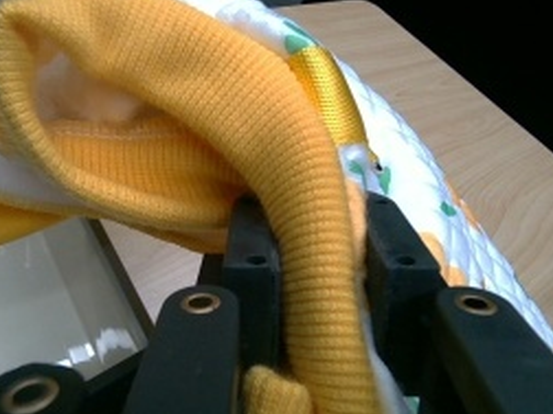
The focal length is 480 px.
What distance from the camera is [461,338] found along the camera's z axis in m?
0.063

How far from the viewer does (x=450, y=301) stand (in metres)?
0.071

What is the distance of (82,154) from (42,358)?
191mm

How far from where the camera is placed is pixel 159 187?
9.4 centimetres

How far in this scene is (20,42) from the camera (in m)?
0.079

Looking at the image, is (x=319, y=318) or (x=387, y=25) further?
(x=387, y=25)

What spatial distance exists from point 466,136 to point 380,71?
0.379ft

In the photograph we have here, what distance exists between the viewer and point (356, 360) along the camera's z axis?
7.4 cm

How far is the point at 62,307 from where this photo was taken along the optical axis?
25.8cm

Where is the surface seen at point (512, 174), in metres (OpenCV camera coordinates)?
(0.228, -0.032, 0.467)

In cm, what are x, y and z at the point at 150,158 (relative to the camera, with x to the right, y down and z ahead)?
(-2.5, -0.9, 9.3)

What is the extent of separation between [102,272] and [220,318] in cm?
14.7

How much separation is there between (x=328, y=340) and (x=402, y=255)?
0.060ft

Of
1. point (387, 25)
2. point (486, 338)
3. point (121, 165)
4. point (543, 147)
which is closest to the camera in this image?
point (486, 338)

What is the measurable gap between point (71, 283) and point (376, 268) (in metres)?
0.225

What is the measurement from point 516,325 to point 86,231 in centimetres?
18.1

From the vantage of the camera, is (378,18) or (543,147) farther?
(378,18)

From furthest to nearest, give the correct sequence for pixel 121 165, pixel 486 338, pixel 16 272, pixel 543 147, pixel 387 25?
pixel 387 25, pixel 543 147, pixel 16 272, pixel 121 165, pixel 486 338

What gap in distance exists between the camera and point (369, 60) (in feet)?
1.738

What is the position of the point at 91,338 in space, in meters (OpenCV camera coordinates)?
(-0.098, 0.069, 0.248)

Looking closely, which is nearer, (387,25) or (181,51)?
(181,51)

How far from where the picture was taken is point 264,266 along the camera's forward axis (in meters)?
0.075

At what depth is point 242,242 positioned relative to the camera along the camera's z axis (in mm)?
82
